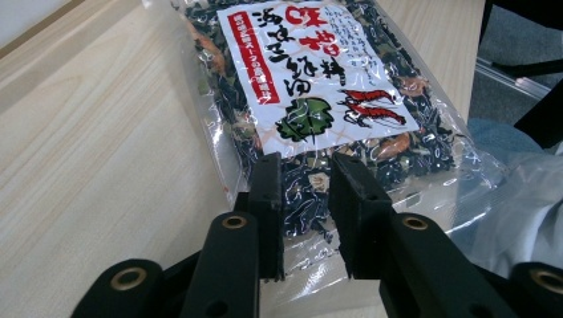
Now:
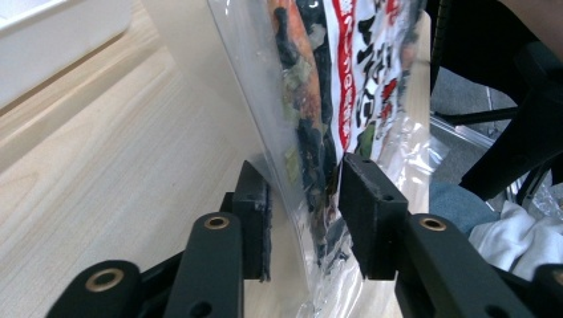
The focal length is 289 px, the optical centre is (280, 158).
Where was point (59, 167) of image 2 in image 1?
[100, 70]
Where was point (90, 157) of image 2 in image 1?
[128, 62]
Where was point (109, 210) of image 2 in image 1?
[145, 108]
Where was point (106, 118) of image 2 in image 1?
[141, 29]
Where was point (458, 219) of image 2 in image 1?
[502, 156]
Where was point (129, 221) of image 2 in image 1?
[163, 119]
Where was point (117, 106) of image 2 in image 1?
[150, 18]
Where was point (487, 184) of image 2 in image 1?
[545, 133]
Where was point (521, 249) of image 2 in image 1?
out of view
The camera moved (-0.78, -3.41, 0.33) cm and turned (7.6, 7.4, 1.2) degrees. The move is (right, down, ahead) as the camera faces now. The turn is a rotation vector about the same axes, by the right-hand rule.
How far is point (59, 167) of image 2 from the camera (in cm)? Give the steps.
Match in image 1: (100, 70)
Lens distortion: small
Corrected for the turn = (100, 70) rotated by (-7.6, -7.4, -1.2) degrees = (49, 109)
Shift in y = 109 - 167 = -58 px
Pixels from centre = 109 - 158 = -49 px
Depth = (focal length * move down - pixels from centre * move ahead) / shift = (289 * (-3.41) - (-49) * 0.33) / (-58) = (-985.49 - (-16.17)) / (-58) = -969.32 / (-58) = 16.7 cm
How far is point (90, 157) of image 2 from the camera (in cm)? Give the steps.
Match in image 1: (128, 62)
Lens distortion: small
Corrected for the turn = (128, 62) rotated by (-7.6, -7.4, -1.2) degrees = (81, 101)
Shift in y = 101 - 157 = -56 px
Pixels from centre = 101 - 158 = -57 px
Depth = (focal length * move down - pixels from centre * move ahead) / shift = (289 * (-3.41) - (-57) * 0.33) / (-56) = (-985.49 - (-18.81)) / (-56) = -966.68 / (-56) = 17.3 cm
